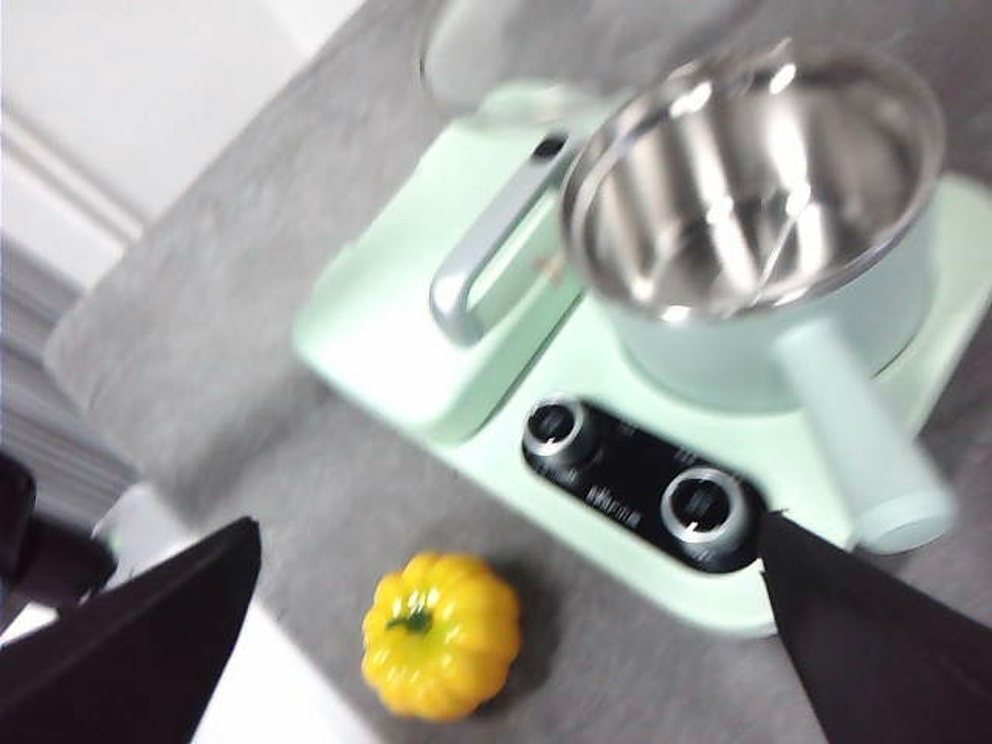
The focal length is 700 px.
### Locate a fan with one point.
Not found.

